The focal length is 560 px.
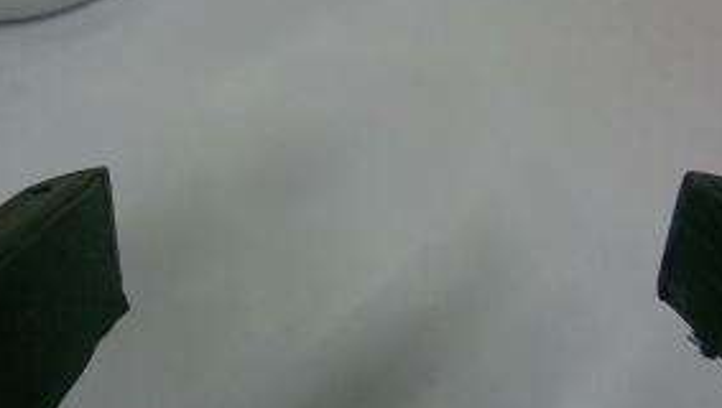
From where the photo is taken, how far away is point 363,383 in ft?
0.48

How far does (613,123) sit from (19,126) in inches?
7.77

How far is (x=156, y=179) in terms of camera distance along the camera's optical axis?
159mm

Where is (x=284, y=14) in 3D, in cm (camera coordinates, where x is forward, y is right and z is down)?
(19.7, -2.8, -6.9)

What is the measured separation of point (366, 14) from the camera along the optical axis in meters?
0.20

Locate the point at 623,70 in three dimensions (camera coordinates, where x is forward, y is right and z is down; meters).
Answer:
(0.215, 0.102, -0.052)

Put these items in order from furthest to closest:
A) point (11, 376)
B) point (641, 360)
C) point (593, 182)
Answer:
point (593, 182) > point (641, 360) > point (11, 376)

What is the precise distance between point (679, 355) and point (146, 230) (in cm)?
15.6

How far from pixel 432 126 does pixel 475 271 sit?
51 millimetres

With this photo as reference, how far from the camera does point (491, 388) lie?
0.495ft

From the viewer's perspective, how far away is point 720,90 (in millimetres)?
220

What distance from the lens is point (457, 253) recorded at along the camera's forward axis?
0.17 meters

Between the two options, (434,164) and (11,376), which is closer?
(11,376)

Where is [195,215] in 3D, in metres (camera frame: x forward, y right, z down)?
(0.156, -0.047, 0.003)

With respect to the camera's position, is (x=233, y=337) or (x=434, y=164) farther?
(x=434, y=164)

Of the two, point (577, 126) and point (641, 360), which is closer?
point (641, 360)

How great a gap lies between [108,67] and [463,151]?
11.9 centimetres

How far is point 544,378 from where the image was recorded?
6.09 inches

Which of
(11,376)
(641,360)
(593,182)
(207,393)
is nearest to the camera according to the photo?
(11,376)

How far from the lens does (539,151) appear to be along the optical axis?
0.621ft

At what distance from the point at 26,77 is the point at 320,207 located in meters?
0.10

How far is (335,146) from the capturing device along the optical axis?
0.17 meters
